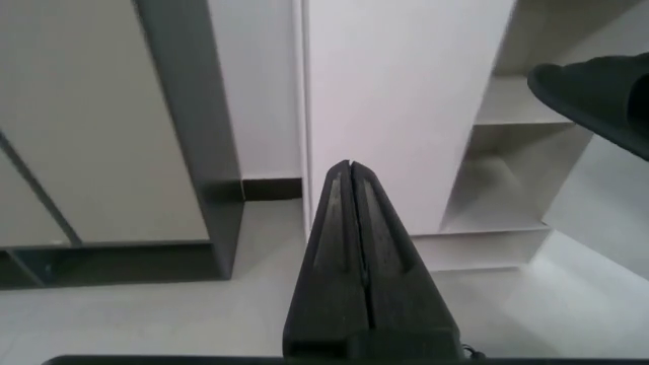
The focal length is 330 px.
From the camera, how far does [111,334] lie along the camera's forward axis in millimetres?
549

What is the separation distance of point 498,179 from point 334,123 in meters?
0.415

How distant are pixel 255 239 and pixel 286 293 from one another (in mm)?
145

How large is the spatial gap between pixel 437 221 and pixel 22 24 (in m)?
0.564

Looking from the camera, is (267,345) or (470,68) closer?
(470,68)

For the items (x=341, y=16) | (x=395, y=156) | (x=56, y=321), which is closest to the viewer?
(x=341, y=16)

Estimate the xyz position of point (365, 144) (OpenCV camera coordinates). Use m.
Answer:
(0.054, -0.056, 0.429)

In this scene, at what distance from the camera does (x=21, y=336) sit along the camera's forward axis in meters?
0.547

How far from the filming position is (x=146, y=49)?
345 millimetres

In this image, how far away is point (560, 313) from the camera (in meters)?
0.584

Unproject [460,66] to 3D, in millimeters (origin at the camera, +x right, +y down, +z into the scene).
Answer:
(154, -136, 368)

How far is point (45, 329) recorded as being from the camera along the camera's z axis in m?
0.555

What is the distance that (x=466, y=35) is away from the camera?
0.347 metres

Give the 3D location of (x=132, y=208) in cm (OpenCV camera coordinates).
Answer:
(-28.3, 3.0, 48.6)

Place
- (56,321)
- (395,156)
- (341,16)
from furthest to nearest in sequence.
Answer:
(56,321)
(395,156)
(341,16)

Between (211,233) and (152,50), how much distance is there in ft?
0.949

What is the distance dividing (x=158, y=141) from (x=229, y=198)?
0.244 metres

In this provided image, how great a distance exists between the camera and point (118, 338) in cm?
54.5

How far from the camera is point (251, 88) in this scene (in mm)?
627

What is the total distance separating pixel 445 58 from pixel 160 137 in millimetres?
351

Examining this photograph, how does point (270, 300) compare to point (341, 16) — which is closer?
point (341, 16)

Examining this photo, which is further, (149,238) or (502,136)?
(502,136)

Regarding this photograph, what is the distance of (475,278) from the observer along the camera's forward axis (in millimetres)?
636
